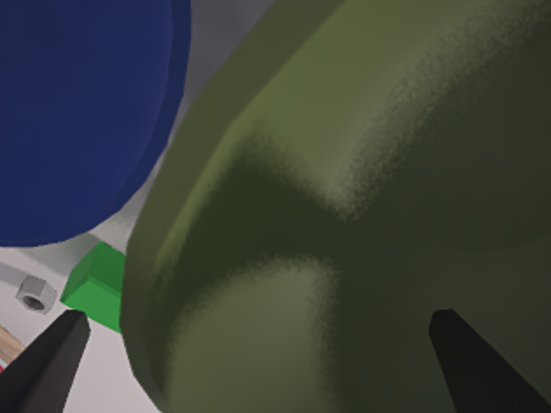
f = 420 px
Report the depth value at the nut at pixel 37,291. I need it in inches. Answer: 6.1
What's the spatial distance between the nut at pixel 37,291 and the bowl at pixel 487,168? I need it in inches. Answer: 6.8
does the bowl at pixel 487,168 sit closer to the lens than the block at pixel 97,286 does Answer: Yes
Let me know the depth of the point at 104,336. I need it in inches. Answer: 7.5
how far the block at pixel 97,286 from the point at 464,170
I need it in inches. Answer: 4.7
